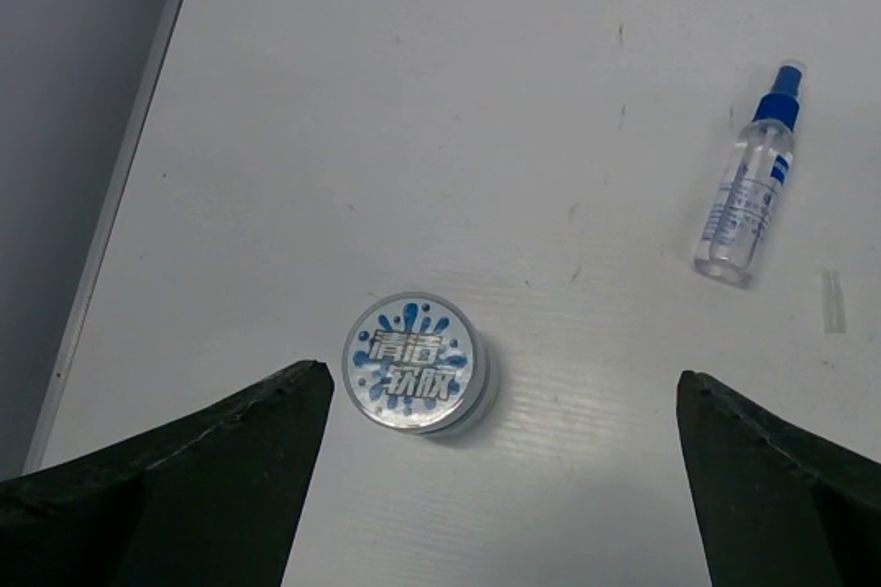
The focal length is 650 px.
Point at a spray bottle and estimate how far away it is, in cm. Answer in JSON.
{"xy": [748, 197], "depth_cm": 33.5}
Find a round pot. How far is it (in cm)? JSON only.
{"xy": [417, 364], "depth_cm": 28.9}
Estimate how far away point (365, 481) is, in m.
0.347
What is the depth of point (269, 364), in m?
0.367
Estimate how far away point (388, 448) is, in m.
0.350
